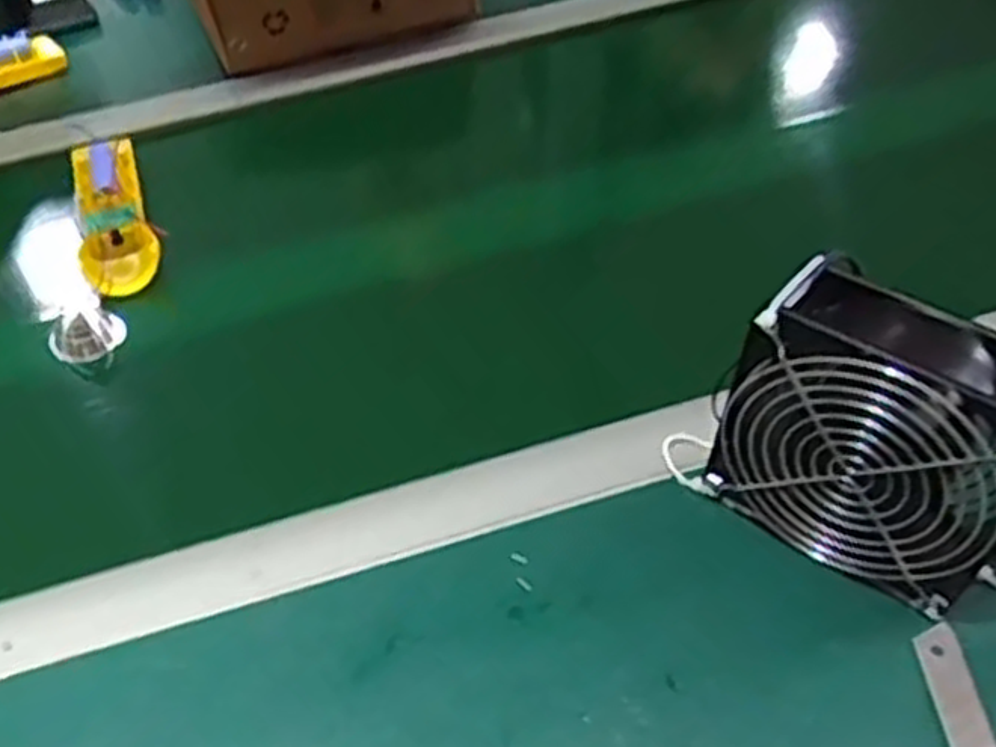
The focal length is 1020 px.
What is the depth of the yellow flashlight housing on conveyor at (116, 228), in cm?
69.3
